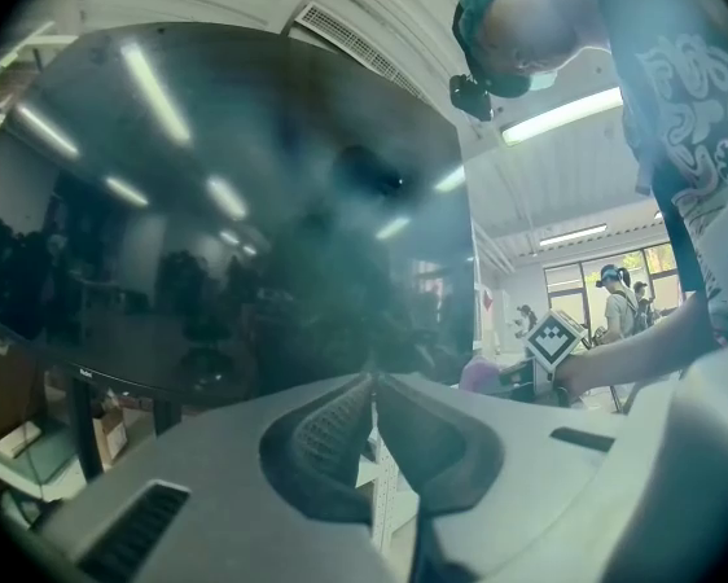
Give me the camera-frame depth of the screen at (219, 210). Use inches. 8 in.
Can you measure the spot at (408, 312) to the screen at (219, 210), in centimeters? The distance is about 32 cm.
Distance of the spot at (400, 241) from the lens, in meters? It's 0.33 m away.
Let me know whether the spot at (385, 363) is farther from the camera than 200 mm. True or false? True
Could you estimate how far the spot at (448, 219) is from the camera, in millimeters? About 396 mm.
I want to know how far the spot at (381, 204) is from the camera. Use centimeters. 32 cm from the camera.
